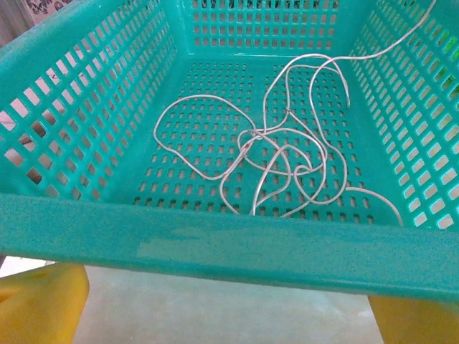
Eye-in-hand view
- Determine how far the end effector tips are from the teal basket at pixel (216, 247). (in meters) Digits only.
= 0.033
